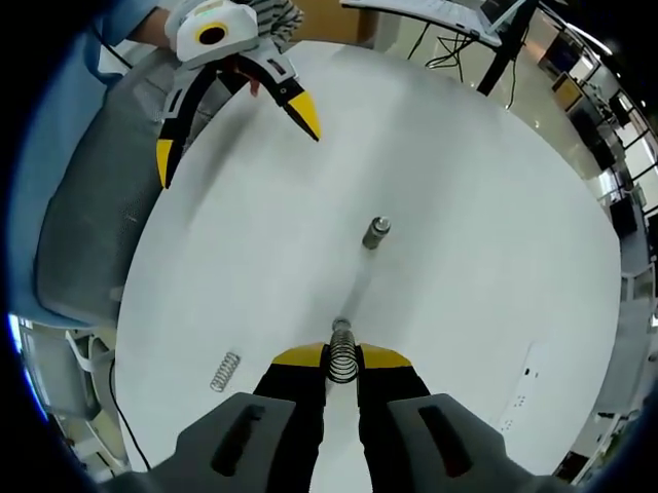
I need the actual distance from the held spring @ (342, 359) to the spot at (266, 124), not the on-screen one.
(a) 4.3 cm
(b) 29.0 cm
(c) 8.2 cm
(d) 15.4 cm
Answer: b
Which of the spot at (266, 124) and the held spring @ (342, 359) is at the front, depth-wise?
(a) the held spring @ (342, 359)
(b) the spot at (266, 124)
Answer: a
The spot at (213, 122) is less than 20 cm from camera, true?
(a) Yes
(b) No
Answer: b
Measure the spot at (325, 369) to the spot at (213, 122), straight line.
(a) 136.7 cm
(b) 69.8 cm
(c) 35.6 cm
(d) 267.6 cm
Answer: c
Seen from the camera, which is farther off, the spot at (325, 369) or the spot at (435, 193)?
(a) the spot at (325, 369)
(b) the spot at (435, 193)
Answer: b
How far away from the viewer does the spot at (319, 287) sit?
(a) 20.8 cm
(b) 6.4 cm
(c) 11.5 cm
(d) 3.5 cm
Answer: a
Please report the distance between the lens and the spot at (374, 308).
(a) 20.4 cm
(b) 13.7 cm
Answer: a
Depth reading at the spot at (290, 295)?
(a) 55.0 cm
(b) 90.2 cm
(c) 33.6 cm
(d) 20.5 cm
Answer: d
